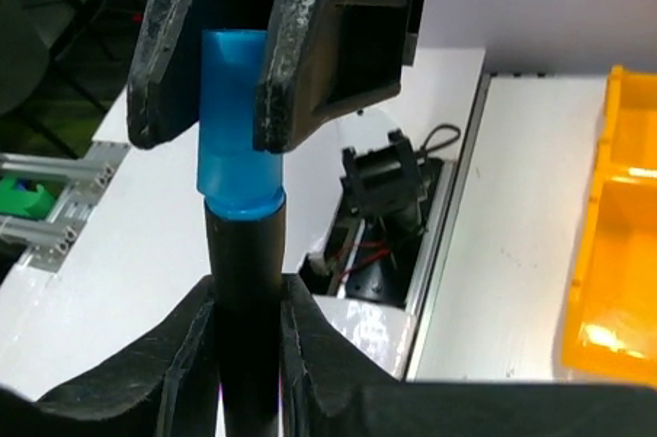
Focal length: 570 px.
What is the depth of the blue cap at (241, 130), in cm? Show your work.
Physical size: about 3.4 cm
Opposite edges: (241, 31), (241, 219)
Size in pixels = 219 - 31 = 188 px
Distance = focal length * physical size / size in pixels = 570 * 3.4 / 188 = 10.3 cm
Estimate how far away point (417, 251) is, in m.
0.630
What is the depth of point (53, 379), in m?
0.702
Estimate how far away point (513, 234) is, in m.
0.609
